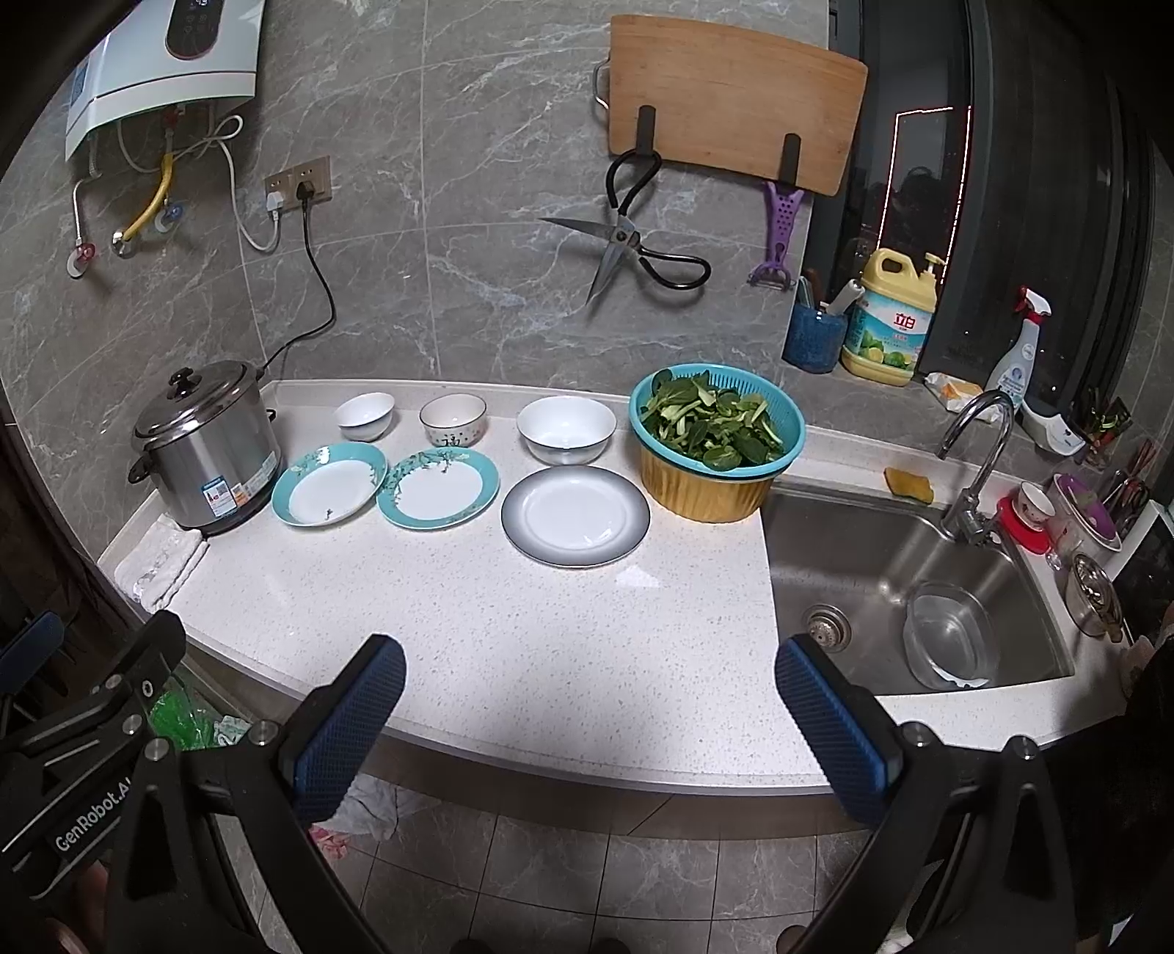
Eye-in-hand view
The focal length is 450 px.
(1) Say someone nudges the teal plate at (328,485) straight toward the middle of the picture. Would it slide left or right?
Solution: right
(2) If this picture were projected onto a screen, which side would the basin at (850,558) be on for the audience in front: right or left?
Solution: right
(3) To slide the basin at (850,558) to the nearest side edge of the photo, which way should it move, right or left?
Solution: right
